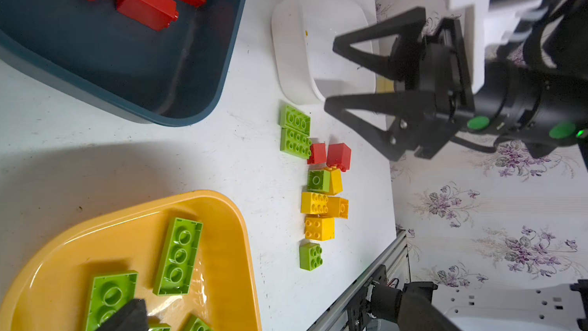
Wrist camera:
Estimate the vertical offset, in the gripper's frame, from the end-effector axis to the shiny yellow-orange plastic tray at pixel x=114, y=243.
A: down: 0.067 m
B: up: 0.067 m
A
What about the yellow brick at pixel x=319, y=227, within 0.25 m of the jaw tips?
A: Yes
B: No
B
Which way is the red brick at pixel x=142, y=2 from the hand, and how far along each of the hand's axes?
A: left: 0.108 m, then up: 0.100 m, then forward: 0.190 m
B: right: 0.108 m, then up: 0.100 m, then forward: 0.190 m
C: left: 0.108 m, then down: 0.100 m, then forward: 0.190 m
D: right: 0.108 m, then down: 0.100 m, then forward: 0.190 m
A
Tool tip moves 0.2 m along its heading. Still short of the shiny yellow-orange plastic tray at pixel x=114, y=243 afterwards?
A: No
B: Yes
A
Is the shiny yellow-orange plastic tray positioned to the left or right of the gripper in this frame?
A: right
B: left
B
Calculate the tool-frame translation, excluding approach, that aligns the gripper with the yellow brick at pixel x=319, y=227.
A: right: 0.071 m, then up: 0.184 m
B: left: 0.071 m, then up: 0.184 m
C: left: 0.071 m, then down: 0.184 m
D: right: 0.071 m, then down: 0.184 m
D
